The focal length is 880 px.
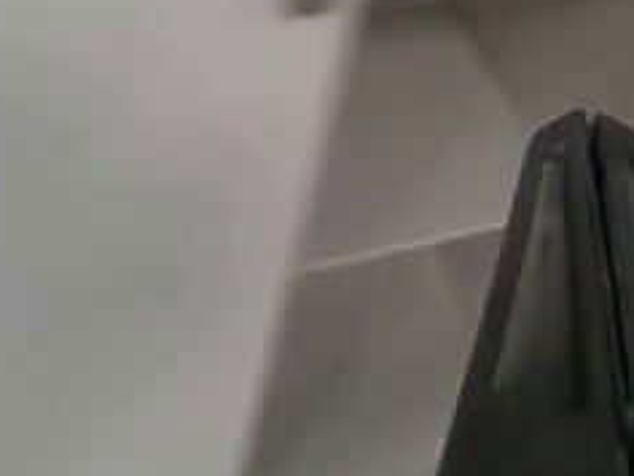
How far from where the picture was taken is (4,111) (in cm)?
25.9

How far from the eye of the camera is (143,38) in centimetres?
26.0

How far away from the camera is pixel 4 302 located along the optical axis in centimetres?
31.0

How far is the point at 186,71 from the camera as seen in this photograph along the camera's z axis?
0.28m
